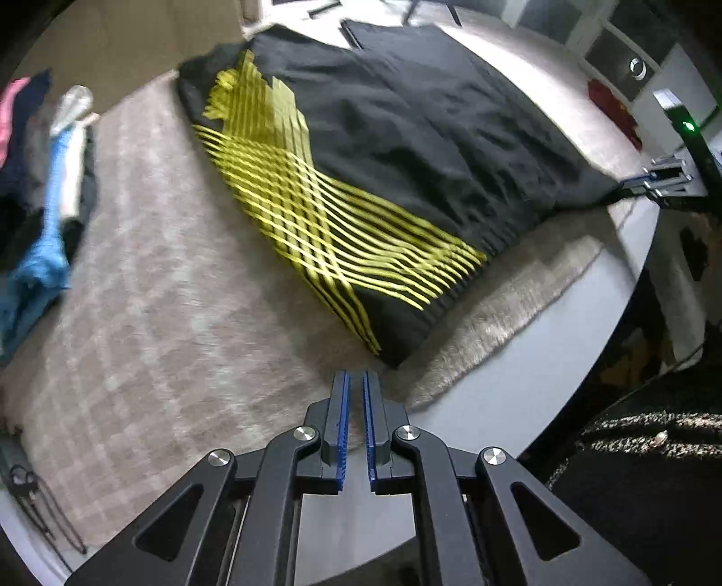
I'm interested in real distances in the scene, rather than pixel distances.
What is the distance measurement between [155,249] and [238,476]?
172 mm

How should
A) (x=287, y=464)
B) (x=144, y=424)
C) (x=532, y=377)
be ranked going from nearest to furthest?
(x=287, y=464), (x=144, y=424), (x=532, y=377)

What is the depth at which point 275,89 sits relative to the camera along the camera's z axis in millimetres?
184

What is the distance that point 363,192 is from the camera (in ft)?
0.539

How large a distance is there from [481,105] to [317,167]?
0.215 m

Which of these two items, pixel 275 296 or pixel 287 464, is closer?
pixel 287 464

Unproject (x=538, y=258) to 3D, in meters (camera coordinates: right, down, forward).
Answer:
(0.152, -0.036, 0.189)

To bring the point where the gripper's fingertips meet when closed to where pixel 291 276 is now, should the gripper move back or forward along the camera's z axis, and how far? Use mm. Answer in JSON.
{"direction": "forward", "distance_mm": 33}

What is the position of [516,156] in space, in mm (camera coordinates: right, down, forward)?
(158, -141, 208)

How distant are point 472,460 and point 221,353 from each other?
14.1 cm

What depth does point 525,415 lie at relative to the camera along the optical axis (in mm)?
156

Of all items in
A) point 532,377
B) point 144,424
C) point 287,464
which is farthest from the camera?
point 532,377

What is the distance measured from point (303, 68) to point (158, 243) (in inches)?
8.71

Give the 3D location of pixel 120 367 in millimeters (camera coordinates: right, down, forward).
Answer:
(-159, 45, 134)

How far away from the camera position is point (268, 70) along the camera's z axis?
0.653 ft

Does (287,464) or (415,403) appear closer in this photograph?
(287,464)

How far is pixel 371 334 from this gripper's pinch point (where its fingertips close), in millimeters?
24

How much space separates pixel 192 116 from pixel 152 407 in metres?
0.247

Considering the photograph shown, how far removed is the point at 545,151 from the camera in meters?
0.221

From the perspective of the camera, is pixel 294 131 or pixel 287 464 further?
pixel 294 131

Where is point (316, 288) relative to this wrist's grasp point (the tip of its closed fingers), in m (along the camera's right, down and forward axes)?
(-0.020, -0.042, 0.015)

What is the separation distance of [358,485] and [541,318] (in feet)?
0.578

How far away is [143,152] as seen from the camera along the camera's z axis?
184mm

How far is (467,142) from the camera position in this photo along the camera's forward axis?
196 mm

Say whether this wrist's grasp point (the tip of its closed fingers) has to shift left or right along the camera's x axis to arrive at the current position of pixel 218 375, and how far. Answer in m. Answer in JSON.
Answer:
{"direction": "left", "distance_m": 0.079}

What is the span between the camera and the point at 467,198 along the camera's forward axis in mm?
179

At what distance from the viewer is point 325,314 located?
0.526ft
